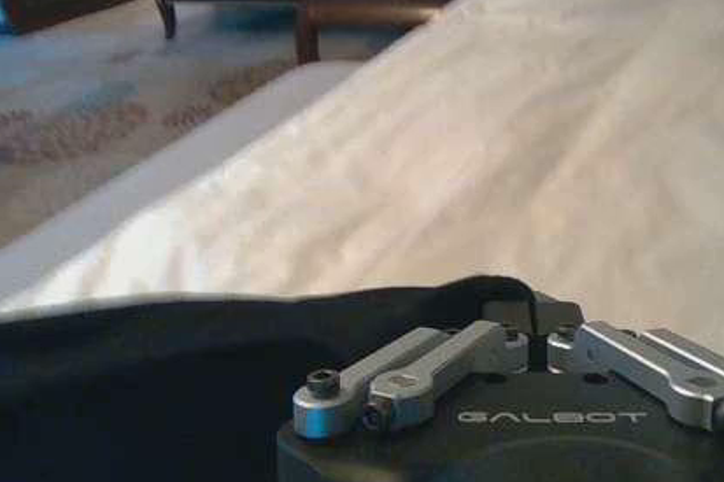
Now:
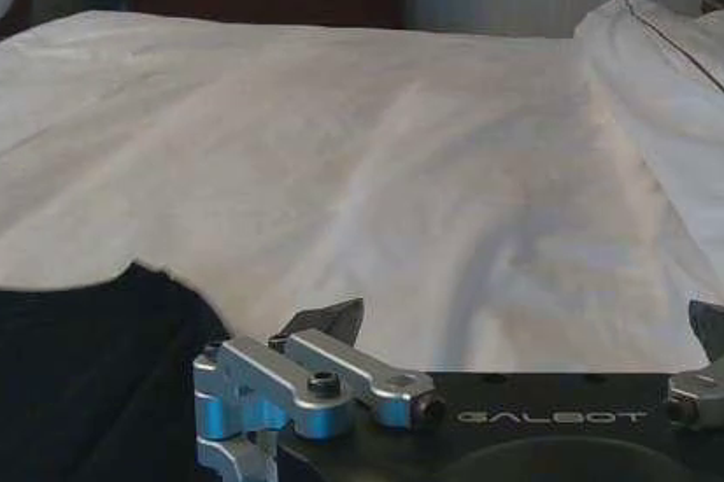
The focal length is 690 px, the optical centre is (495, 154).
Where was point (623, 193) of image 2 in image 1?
out of view
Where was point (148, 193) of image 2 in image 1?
[639, 162]
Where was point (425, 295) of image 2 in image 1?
out of view
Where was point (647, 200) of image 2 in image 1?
out of view
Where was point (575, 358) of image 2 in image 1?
out of view
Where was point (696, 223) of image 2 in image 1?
out of view
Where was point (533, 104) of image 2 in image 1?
out of view
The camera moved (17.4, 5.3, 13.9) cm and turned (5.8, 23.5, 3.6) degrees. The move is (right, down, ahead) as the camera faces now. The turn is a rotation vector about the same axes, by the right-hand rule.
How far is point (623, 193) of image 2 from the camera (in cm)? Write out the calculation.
Same point in image 1: out of view, so can't triangulate
Depth ~ 71.9 cm
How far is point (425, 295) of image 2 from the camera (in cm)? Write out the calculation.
Same point in image 1: out of view, so can't triangulate
Depth ~ 50.1 cm
